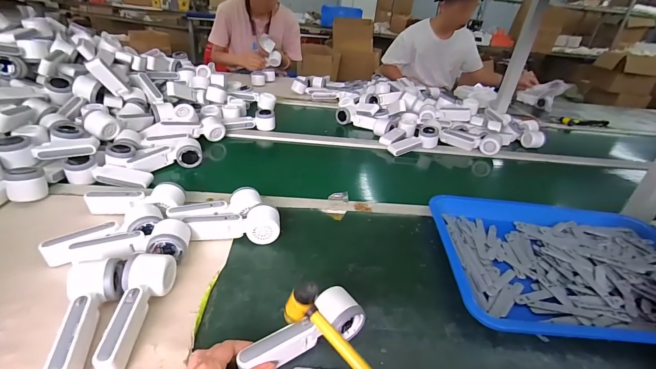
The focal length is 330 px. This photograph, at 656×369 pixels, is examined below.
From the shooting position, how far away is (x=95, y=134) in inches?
29.14

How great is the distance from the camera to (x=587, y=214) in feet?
2.587

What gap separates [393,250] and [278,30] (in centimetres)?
148.7

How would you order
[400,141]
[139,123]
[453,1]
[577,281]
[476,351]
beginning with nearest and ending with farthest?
[476,351] → [577,281] → [139,123] → [400,141] → [453,1]

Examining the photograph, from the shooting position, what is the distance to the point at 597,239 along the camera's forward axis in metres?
0.665

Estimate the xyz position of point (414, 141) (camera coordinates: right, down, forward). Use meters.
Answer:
(0.264, -0.130, 0.996)

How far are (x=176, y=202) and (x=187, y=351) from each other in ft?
0.922

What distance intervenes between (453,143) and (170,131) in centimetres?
83.2

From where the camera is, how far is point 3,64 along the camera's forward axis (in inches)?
30.48

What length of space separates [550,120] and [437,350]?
4.611 feet

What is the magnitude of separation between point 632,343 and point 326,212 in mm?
514

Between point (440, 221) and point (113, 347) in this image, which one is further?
point (440, 221)

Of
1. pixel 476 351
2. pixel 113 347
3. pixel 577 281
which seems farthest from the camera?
pixel 577 281

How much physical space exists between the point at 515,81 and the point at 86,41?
1.420 meters

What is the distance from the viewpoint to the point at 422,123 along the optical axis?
1.102 metres

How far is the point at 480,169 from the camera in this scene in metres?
1.053

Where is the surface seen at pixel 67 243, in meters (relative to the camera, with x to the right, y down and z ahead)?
(-0.398, 0.091, 0.501)

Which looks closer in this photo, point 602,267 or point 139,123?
point 602,267

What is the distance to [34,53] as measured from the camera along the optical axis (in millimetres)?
843

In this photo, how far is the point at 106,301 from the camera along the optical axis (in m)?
0.447

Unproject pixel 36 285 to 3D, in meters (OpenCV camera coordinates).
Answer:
(-0.424, 0.147, 0.477)

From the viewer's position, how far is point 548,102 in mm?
1579

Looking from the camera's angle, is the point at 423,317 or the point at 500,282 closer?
the point at 423,317
